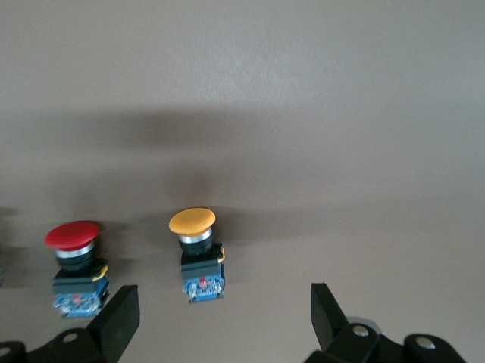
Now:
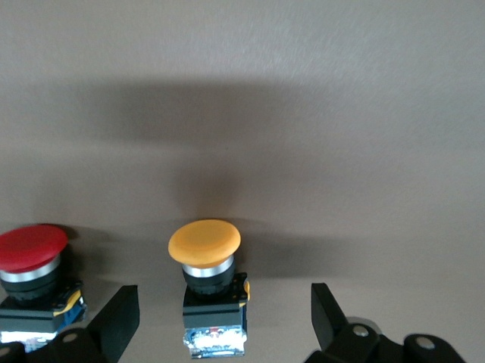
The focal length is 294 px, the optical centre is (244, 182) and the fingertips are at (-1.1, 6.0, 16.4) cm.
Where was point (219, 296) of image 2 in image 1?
[204, 256]
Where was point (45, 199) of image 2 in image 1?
[81, 203]
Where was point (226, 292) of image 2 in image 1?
[209, 253]
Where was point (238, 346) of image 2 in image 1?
[219, 291]
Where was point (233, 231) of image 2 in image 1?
[210, 213]
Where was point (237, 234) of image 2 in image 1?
[213, 214]
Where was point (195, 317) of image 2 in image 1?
[189, 271]
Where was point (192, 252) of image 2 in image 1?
[184, 226]
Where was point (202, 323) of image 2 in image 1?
[194, 275]
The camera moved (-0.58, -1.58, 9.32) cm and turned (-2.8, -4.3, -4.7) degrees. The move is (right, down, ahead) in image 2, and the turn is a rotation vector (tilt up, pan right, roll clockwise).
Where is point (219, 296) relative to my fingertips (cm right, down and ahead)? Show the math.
Match in image 1: (204, 256)
Lens distortion: small
With the camera's turn undone = (204, 256) rotated by (2.8, 4.3, 4.7) degrees = (221, 238)
Disparity in y = 238 − 296 = -58 px
Pixels from centre = 238 − 182 = 56 px
Depth = (focal length × move down − pixels from centre × move ahead) ÷ disparity = (294 × (-1.58) − 56 × 9.32) ÷ (-58) = (-464.52 − 521.92) ÷ (-58) = -986.44 ÷ (-58) = 17.0 cm
Right of the camera = (x − centre x) × depth ÷ focal length = (219 − 244) × 17.0 ÷ 294 = -1.4 cm
Down from the camera = (y − centre y) × depth ÷ focal length = (296 − 182) × 17.0 ÷ 294 = 6.6 cm
From the fingertips = (right, down, depth) − fingertips = (-1.4, 6.6, 17.0) − (-1.1, 6.0, 16.4) = (-0.3, 0.6, 0.6) cm
Between the fingers? maybe
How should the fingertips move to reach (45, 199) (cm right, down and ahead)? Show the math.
Match in image 1: (81, 203)
Lens distortion: small
With the camera's turn undone = (81, 203) rotated by (2.8, 4.3, 4.7) degrees = (108, 176)
Disparity in x = 108 − 45 = 63 px
Pixels from centre = 108 − 244 = -136 px
Depth = (focal length × move right − pixels from centre × move ahead) ÷ disparity = (294 × (-0.58) − (-136) × 9.32) ÷ 63 = (-170.52 − (-1267.52)) ÷ 63 = 1097 ÷ 63 = 17.4 cm
Right of the camera ≈ -11.9 cm
Down from the camera ≈ 1.0 cm
From the fingertips = (right, down, depth) − fingertips = (-11.9, 1.0, 17.4) − (-1.1, 6.0, 16.4) = (-10.8, -5.0, 1.0) cm
Between the fingers? no
